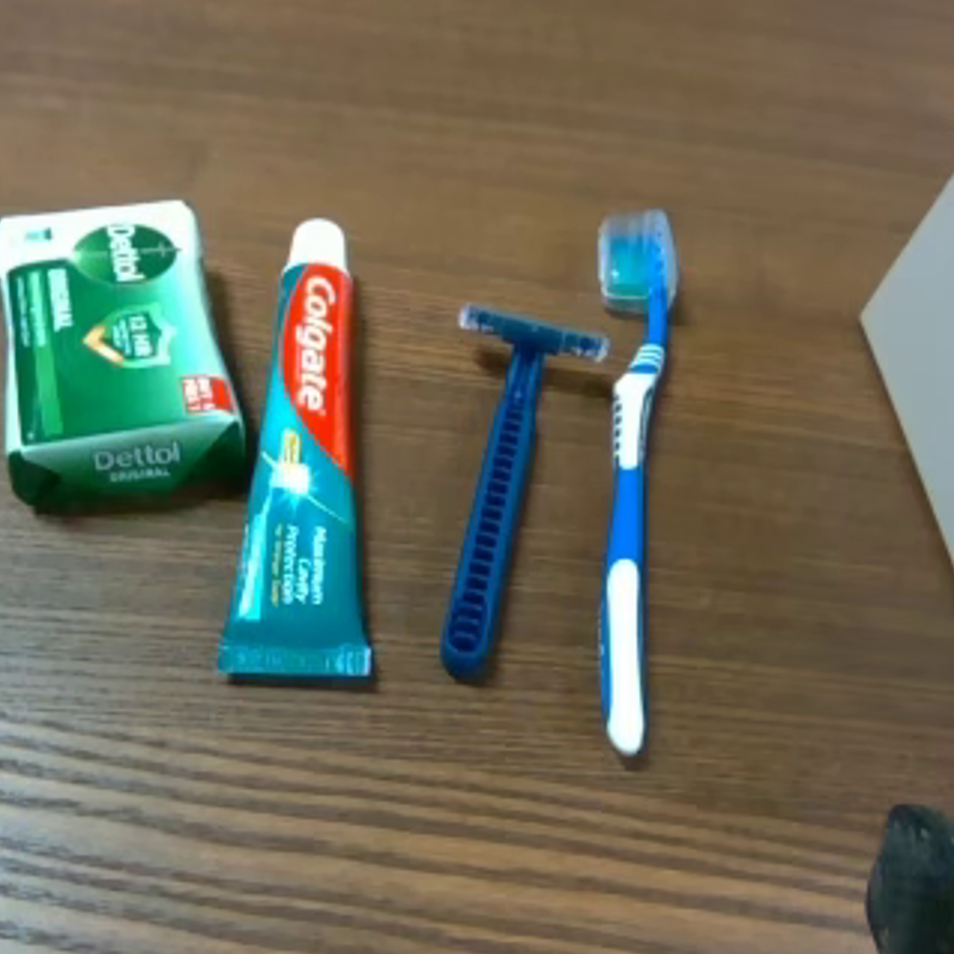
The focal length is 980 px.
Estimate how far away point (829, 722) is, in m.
0.236
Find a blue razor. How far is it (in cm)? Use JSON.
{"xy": [539, 339], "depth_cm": 28.4}
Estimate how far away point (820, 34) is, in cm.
44.5
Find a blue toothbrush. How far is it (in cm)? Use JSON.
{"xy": [632, 240], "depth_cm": 32.1}
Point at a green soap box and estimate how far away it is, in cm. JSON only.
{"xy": [121, 399], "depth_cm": 23.5}
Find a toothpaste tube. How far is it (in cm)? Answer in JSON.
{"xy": [294, 635], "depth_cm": 22.4}
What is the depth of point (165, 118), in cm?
34.9
